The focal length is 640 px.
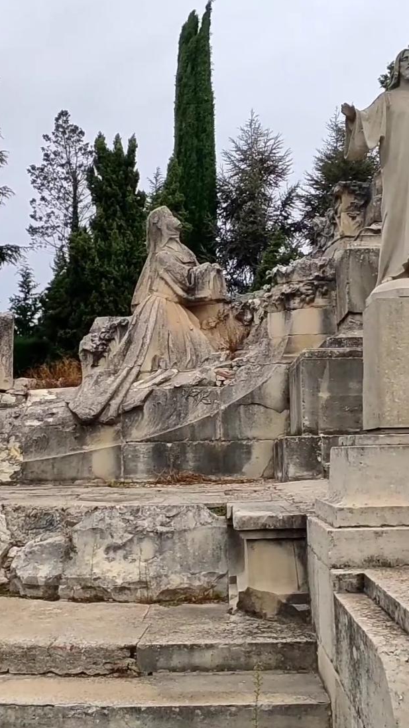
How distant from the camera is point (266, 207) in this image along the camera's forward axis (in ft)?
89.3

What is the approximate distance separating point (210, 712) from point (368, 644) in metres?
0.98

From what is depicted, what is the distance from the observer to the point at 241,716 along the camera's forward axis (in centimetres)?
259

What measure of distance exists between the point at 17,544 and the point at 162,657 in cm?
149

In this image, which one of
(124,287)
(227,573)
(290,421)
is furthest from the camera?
(124,287)

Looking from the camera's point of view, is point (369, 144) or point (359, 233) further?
point (359, 233)

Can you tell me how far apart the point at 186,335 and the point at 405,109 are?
4.55 metres

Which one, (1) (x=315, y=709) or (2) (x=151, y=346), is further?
(2) (x=151, y=346)

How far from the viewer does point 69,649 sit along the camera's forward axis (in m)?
3.01

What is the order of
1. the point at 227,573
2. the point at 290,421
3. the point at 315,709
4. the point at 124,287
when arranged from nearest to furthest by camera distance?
the point at 315,709, the point at 227,573, the point at 290,421, the point at 124,287

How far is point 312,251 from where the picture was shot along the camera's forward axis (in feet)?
28.7

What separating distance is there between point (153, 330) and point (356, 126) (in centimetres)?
436

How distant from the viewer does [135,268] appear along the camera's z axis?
21.4 metres

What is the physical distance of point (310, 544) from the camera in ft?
10.4

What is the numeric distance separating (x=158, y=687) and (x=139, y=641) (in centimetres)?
25

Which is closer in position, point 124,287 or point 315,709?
point 315,709

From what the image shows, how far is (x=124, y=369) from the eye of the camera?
7.42 m

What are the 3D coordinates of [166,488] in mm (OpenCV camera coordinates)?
(-354, 1142, 5856)

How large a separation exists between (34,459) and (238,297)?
4.72m

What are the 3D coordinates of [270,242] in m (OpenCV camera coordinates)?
(2.47, -4.55, 24.21)

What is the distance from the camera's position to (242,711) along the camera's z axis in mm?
2596

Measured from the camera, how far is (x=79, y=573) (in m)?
3.77

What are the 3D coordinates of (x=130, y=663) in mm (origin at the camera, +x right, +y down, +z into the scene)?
(-352, 1419, 2987)
